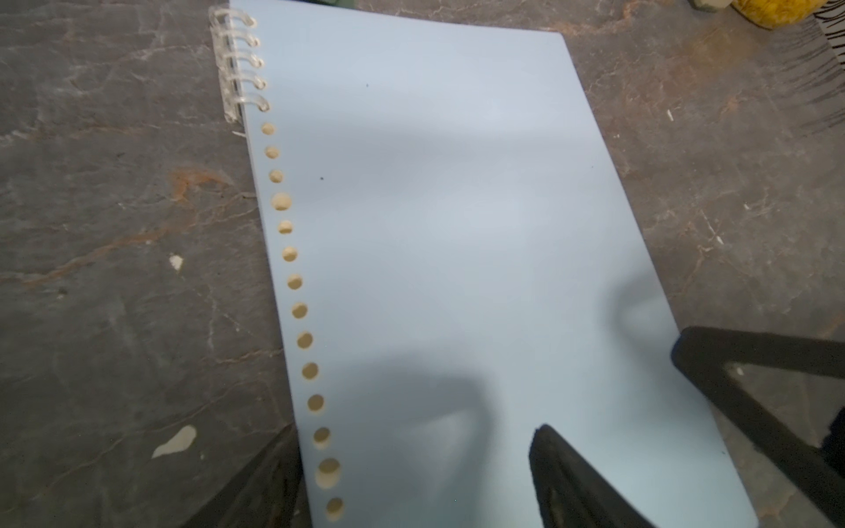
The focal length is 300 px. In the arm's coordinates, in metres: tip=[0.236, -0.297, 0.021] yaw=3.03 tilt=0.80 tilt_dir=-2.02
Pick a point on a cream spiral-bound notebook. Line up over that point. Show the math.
Cream spiral-bound notebook: pixel (476, 316)
Spot straight below the gripper: (410, 426)
Error right in the image ≈ 0.028 m
Error up in the image ≈ 0.037 m
Image right, in the arm's axes = (cos(yaw), sin(yaw)) = (cos(3.03), sin(3.03)) = (-0.994, 0.111)
Image up, in the arm's axes = (-sin(yaw), cos(yaw)) = (-0.111, -0.994)
Move = error right × image right + error up × image up = 0.028 × (-0.994, 0.111) + 0.037 × (-0.111, -0.994) = (-0.032, -0.034) m
Goal = tip + move = (0.236, -0.297) + (-0.032, -0.034) = (0.204, -0.331) m
Length of the move = √((-0.032)² + (-0.034)²) = 0.047 m
Lined up before the move (within 0.02 m)? 0.047 ≥ 0.02, so no
